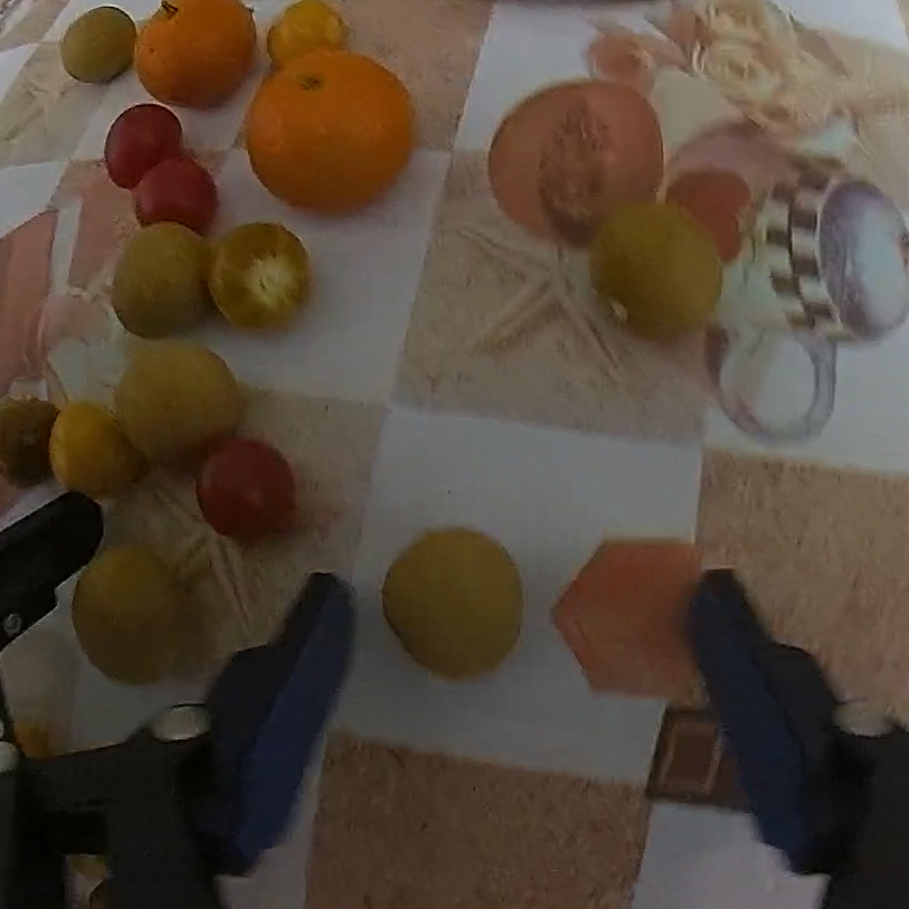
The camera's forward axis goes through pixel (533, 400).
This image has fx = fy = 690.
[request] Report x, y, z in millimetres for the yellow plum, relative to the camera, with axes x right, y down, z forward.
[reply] (-11, 31, 108)
